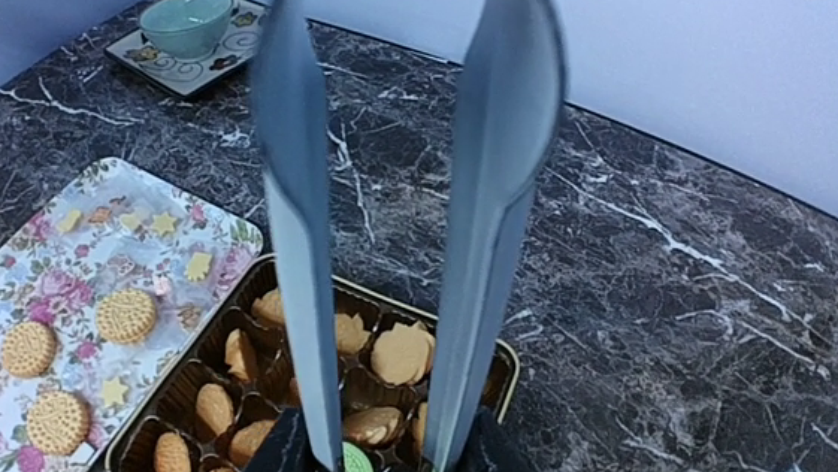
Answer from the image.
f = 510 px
Query: Left/right offset of the pale biscuit near (x=126, y=314) with respect to the end effector? Roughly is fine.
Result: Roughly 187 millimeters left for the pale biscuit near (x=126, y=314).
Query: Along the gripper's forward direction, how far do the fingertips have left to the pale biscuit near (x=126, y=314)? Roughly is fine.
Result: 189 millimeters ahead.
Query: lateral offset of the golden cookie near (x=30, y=344) from the gripper fingers? Roughly is fine.
Result: For the golden cookie near (x=30, y=344): 263 millimeters left.
Query: Given the gripper's current pointing direction, how far ahead of the fingertips is the golden cookie near (x=30, y=344)? Roughly is fine.
Result: Looks like 154 millimeters.
